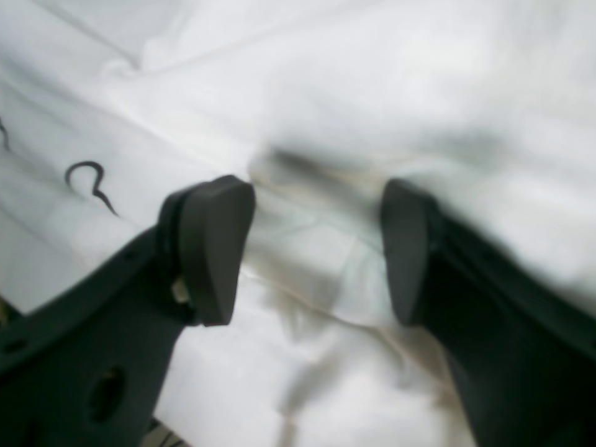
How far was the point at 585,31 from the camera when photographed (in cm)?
8.4

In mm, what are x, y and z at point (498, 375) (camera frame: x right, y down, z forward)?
(39, 30, 65)

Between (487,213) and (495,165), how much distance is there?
13mm

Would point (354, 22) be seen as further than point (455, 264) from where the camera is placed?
Yes

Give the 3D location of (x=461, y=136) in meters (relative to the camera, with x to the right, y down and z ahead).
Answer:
(0.046, -0.024, 0.093)

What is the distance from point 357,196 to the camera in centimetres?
11.5

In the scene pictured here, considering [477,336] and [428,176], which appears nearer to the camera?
[477,336]

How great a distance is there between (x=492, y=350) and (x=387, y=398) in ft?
0.194

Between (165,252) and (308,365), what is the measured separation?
0.073 meters

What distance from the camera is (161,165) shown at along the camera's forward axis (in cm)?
15.1

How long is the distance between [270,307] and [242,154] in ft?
0.197

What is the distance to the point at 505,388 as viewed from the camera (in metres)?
0.063

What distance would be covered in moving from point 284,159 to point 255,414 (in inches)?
4.49

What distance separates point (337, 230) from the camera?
11.9cm

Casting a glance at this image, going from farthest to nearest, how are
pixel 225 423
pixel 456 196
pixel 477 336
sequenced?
pixel 225 423
pixel 456 196
pixel 477 336

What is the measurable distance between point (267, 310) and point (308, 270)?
0.085ft

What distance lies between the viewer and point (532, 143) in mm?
85

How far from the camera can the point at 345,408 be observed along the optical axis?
0.388 ft

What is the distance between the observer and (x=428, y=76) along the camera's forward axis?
0.306 ft

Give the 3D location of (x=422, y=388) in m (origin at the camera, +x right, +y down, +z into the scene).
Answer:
(0.041, 0.054, 0.110)

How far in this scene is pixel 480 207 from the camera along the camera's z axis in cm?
9.3

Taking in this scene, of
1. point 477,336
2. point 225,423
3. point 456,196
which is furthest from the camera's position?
point 225,423
